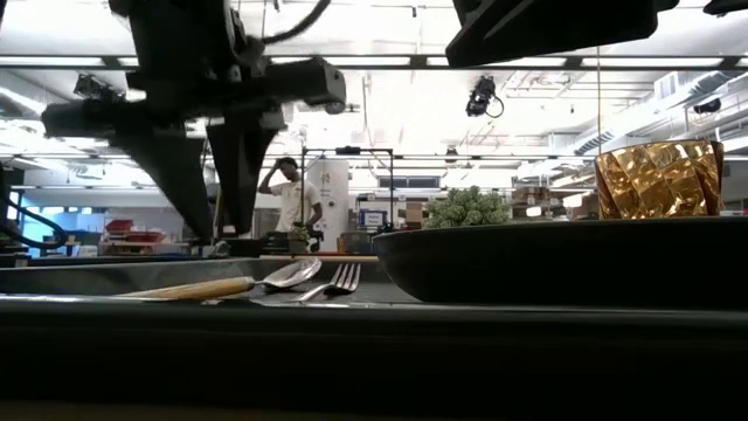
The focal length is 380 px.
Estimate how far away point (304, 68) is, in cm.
19.6
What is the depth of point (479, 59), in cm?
20.9
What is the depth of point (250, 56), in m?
0.253
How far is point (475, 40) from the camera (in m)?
0.205
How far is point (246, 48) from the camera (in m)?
0.253
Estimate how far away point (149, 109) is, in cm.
22.7
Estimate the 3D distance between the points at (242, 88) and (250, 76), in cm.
4.0
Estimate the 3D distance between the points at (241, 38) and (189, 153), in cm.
8.4
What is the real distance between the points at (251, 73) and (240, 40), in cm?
2.4
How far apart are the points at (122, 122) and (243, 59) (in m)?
0.084
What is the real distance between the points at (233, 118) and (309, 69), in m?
0.059
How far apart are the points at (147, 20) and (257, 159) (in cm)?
9.4
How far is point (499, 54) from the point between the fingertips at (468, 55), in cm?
1.8
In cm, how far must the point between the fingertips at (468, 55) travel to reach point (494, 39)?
1.8
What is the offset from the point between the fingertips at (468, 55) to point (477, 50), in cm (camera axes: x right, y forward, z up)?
0.9, 1.6, 0.9
